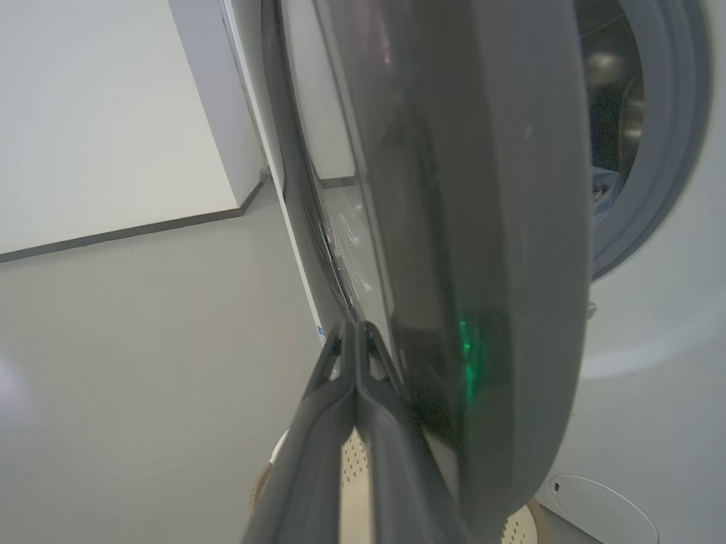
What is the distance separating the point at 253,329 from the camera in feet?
3.14

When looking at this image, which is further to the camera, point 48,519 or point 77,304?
point 77,304

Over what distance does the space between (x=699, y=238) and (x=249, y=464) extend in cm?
64.5

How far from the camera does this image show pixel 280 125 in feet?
1.44

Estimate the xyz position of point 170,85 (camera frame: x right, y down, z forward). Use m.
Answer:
(-0.770, -0.744, 1.489)

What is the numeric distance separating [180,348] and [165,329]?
0.13 meters

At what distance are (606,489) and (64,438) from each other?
3.092 ft

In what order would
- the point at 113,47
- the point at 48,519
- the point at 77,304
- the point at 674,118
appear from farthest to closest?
the point at 113,47
the point at 77,304
the point at 48,519
the point at 674,118

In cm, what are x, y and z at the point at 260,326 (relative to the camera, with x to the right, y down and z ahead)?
(-27.4, 14.6, 96.4)

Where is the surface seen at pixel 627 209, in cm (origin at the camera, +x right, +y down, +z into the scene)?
(18.2, -4.3, 26.7)

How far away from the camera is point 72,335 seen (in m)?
1.06

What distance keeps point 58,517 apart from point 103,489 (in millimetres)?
74

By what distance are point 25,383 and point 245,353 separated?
2.003ft

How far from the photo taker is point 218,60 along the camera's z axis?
1.73 meters

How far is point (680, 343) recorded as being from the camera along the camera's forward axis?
0.27m

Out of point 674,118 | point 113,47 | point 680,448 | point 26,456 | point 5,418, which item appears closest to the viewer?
point 674,118

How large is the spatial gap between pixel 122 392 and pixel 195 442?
293mm

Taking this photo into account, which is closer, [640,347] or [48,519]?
[640,347]

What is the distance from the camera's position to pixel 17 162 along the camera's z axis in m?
1.49

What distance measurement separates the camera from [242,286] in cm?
117.2

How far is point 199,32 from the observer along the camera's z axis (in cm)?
156.4

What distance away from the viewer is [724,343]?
0.806 feet

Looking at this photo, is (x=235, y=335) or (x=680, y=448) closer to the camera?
(x=680, y=448)
